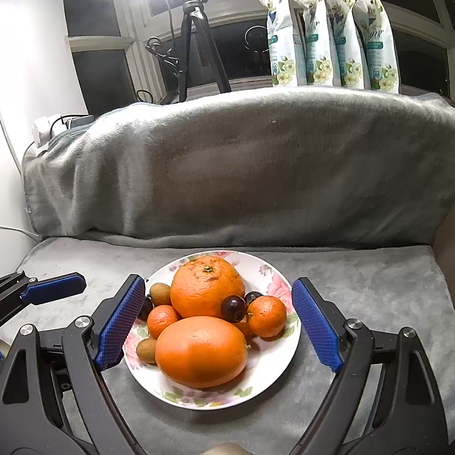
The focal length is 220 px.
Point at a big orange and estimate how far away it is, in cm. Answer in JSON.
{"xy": [202, 281], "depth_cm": 19.0}
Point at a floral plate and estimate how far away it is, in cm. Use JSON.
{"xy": [268, 357], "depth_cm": 15.5}
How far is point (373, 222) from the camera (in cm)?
21.7
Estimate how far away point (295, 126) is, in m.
0.187
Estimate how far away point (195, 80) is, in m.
0.914
